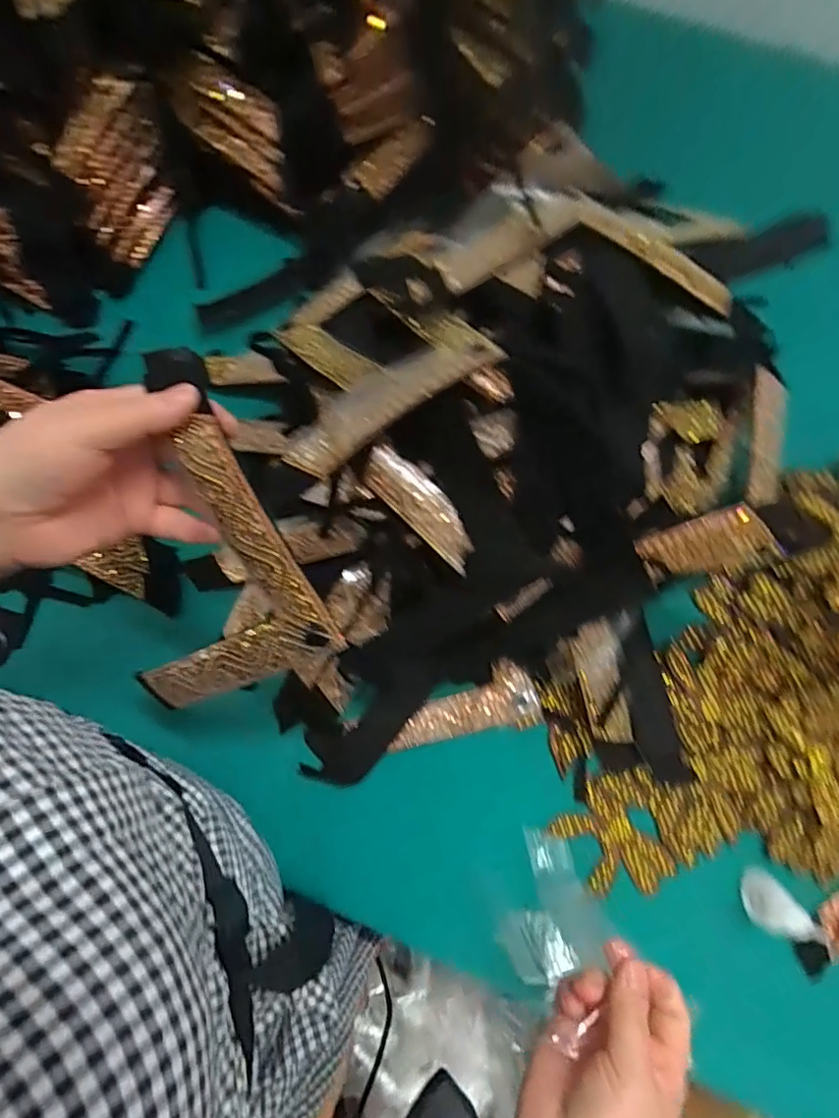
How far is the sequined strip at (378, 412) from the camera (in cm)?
35.6
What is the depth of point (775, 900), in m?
0.384
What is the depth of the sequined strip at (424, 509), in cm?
36.8
